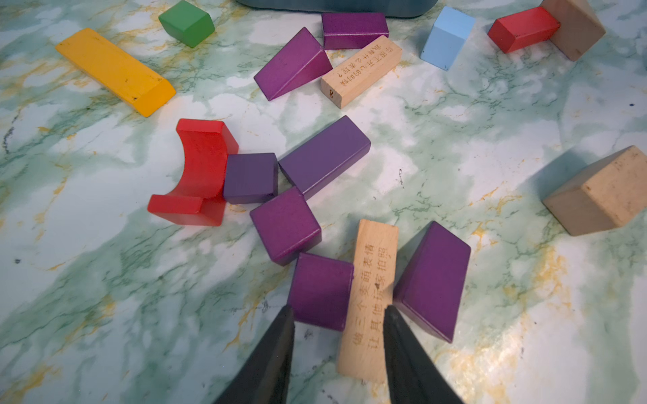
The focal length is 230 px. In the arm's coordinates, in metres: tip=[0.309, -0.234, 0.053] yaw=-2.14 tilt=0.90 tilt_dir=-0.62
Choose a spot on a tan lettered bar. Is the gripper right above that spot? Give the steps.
Tan lettered bar: at (371, 297)
Where the gripper would land: (332, 315)
Offset right in the picture: about 0.022 m
Offset up in the picture: about 0.007 m
Picture right, in the arm's axes = (cos(yaw), sin(yaw)) = (cos(-2.14), sin(-2.14)) = (-0.539, -0.842)
Picture up, in the arm's axes = (-sin(yaw), cos(yaw)) = (0.842, -0.539)
Move = offset right * picture right + offset up * picture up = 0.022 * (-0.539, -0.842) + 0.007 * (0.842, -0.539) = (-0.006, -0.022) m
Target = tip + move = (0.309, -0.234) + (-0.006, -0.022) = (0.303, -0.256) m
Length of the move = sqrt((-0.006)^2 + (-0.022)^2) = 0.023 m
Lined up (within 0.02 m)? 0.023 >= 0.02, so no
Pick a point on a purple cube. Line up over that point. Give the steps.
Purple cube: at (319, 290)
Where the gripper would land: (332, 315)
Offset right in the picture: about -0.006 m
Offset up in the picture: about 0.010 m
Picture right, in the arm's axes = (cos(yaw), sin(yaw)) = (cos(-2.14), sin(-2.14)) = (-0.539, -0.842)
Picture up, in the arm's axes = (-sin(yaw), cos(yaw)) = (0.842, -0.539)
Move = offset right * picture right + offset up * picture up = -0.006 * (-0.539, -0.842) + 0.010 * (0.842, -0.539) = (0.012, 0.000) m
Target = tip + move = (0.309, -0.234) + (0.012, 0.000) = (0.321, -0.234) m
Length of the move = sqrt(0.012^2 + 0.000^2) = 0.012 m
Lined up before moving (within 0.02 m)? 0.012 < 0.02, so yes
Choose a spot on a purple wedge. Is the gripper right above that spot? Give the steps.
Purple wedge: at (433, 279)
Where the gripper would land: (332, 315)
Offset right in the picture: about 0.056 m
Offset up in the picture: about 0.016 m
Picture right, in the arm's axes = (cos(yaw), sin(yaw)) = (cos(-2.14), sin(-2.14)) = (-0.539, -0.842)
Picture up, in the arm's axes = (-sin(yaw), cos(yaw)) = (0.842, -0.539)
Move = offset right * picture right + offset up * picture up = 0.056 * (-0.539, -0.842) + 0.016 * (0.842, -0.539) = (-0.017, -0.056) m
Target = tip + move = (0.309, -0.234) + (-0.017, -0.056) = (0.292, -0.290) m
Length of the move = sqrt((-0.017)^2 + (-0.056)^2) = 0.059 m
Lined up (within 0.02 m)? 0.059 >= 0.02, so no
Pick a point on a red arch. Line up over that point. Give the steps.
Red arch: at (201, 168)
Where the gripper would land: (332, 315)
Offset right in the picture: about -0.085 m
Offset up in the picture: about 0.080 m
Picture right, in the arm's axes = (cos(yaw), sin(yaw)) = (cos(-2.14), sin(-2.14)) = (-0.539, -0.842)
Picture up, in the arm's axes = (-sin(yaw), cos(yaw)) = (0.842, -0.539)
Move = offset right * picture right + offset up * picture up = -0.085 * (-0.539, -0.842) + 0.080 * (0.842, -0.539) = (0.113, 0.028) m
Target = tip + move = (0.309, -0.234) + (0.113, 0.028) = (0.422, -0.206) m
Length of the move = sqrt(0.113^2 + 0.028^2) = 0.116 m
Lined up before moving (within 0.02 m)? 0.116 >= 0.02, so no
